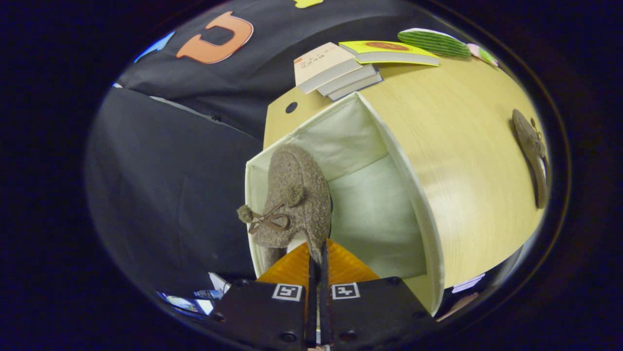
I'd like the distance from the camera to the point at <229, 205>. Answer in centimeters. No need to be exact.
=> 72
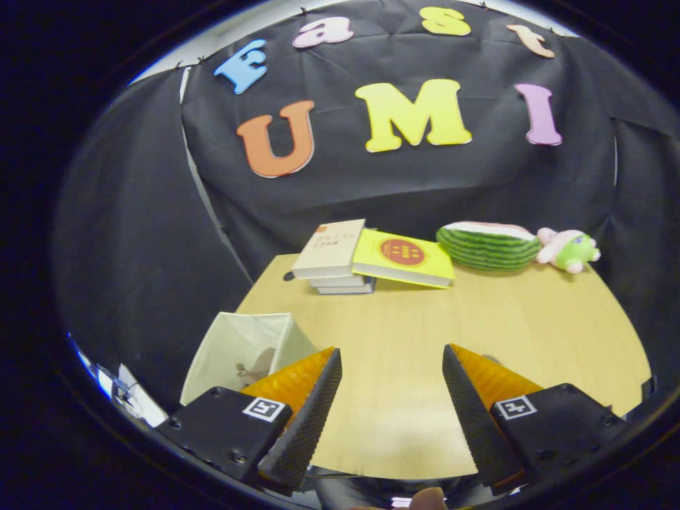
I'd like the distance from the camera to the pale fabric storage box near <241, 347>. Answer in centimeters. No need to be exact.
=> 45
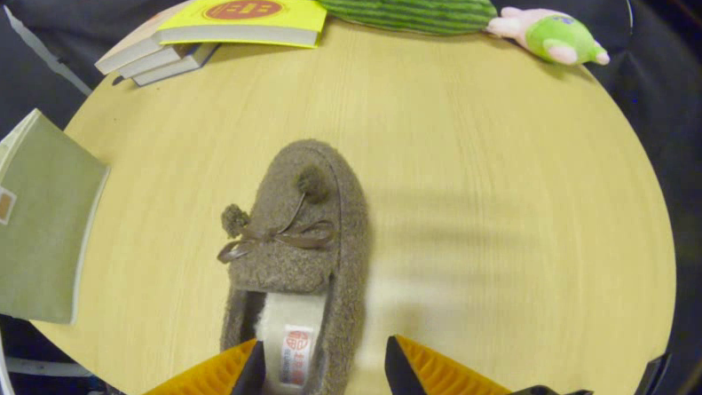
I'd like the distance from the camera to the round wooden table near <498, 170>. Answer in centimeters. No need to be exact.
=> 25
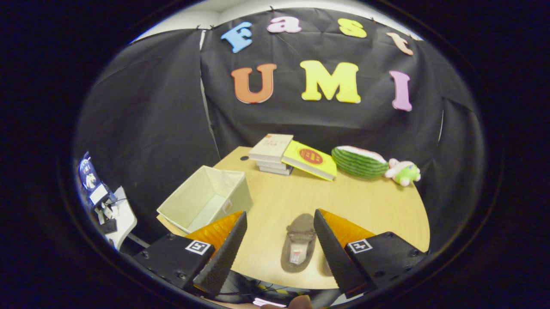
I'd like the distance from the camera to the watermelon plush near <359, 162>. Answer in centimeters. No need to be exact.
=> 57
